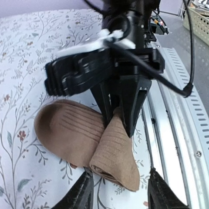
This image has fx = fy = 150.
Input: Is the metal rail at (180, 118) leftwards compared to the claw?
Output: no
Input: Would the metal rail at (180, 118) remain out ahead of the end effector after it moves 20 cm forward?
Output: no
